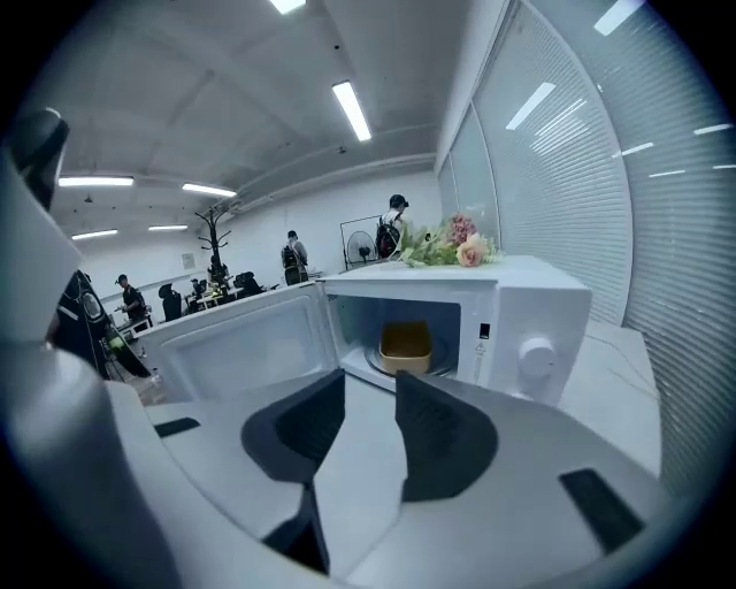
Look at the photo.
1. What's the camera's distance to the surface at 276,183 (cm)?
378.2 cm
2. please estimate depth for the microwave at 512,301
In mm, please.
164 mm
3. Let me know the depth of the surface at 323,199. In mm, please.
4098 mm
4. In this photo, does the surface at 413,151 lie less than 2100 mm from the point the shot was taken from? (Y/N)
N
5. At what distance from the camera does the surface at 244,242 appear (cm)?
477.9 cm
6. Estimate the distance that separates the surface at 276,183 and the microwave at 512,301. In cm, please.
524.9 cm
